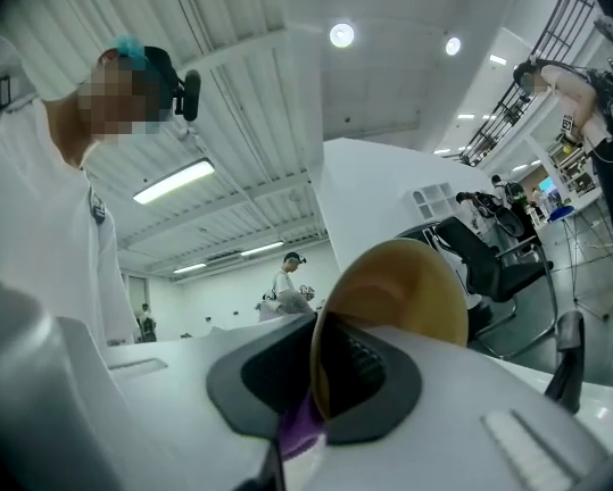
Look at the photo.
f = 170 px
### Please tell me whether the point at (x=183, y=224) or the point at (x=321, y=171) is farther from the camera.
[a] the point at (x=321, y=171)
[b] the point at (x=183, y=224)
b

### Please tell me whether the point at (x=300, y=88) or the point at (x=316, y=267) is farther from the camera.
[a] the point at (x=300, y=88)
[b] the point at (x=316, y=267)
b

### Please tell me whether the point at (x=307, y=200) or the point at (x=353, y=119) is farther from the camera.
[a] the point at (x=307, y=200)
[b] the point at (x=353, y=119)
b

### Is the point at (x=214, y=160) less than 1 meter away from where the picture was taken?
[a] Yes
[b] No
b

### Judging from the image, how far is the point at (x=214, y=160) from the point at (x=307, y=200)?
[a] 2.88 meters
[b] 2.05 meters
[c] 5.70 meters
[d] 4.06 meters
b

